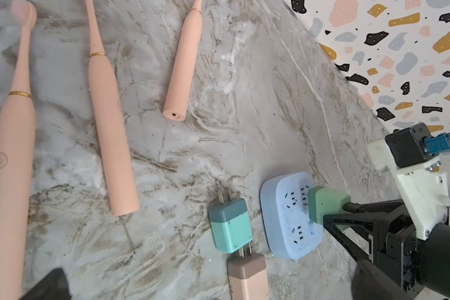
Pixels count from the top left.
To fit around the green charger block at x=229, y=216, the fingers should spread 4.4 centimeters.
The green charger block at x=229, y=216 lies at roughly 30.1 centimeters from the camera.
